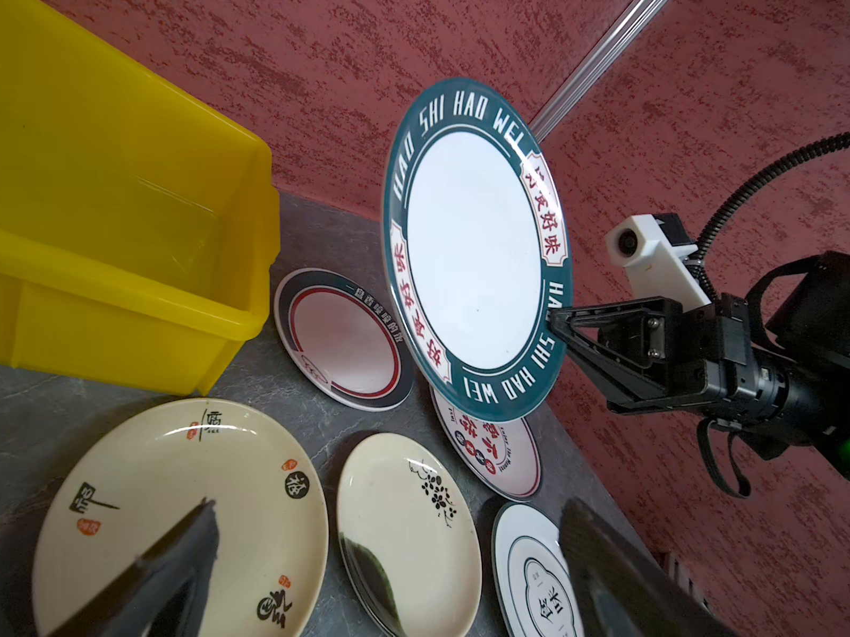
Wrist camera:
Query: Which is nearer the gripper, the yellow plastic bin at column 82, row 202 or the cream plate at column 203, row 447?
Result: cream plate
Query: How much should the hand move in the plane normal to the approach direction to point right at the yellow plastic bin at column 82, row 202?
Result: left by 25.0 cm, up by 3.4 cm
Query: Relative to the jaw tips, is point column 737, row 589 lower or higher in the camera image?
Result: lower
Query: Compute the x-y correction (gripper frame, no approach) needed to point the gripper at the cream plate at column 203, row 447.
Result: left by 12.3 cm, down by 9.5 cm
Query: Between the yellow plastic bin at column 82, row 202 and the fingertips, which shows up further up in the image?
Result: the yellow plastic bin at column 82, row 202
